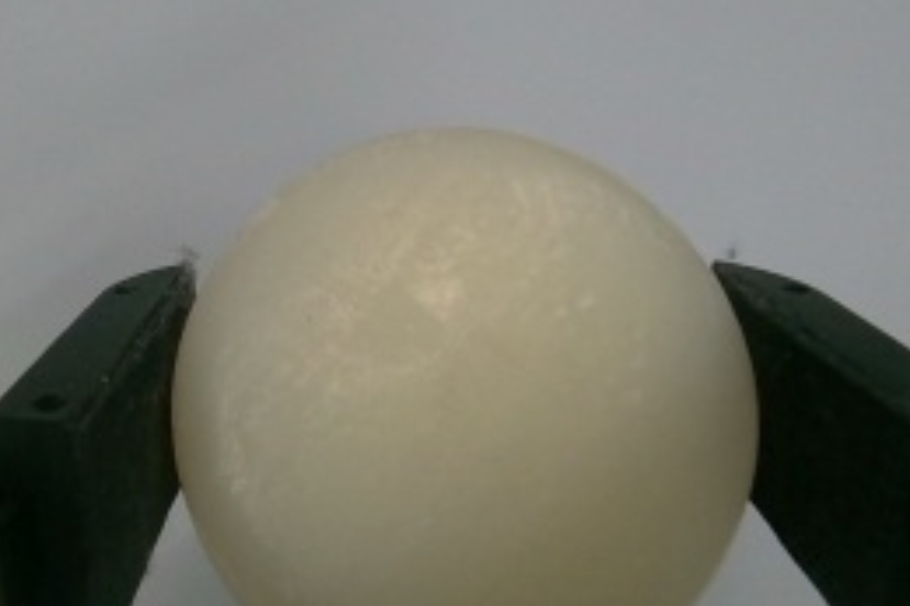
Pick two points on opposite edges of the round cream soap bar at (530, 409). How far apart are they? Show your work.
Actual size ≈ 6.0 cm
Edge pixels: (176, 409), (754, 409)
Size in pixels = 754 − 176 = 578 px
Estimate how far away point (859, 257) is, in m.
0.18
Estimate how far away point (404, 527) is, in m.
0.07
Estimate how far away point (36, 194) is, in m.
0.18
